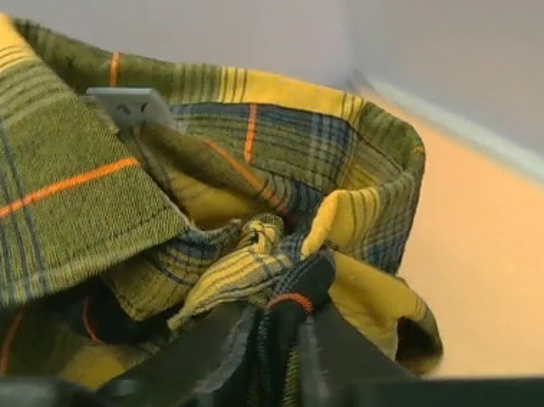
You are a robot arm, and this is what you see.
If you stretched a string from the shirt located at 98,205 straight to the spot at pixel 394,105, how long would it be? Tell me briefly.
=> ~29.2 inches
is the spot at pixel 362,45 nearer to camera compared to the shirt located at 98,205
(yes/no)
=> no
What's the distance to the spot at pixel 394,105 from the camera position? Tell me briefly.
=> Roughly 32.5 inches.
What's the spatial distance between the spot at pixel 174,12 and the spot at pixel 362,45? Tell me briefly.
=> Best guess: 11.1 inches.
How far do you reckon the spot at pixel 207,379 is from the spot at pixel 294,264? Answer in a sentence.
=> It comes to 2.0 inches.
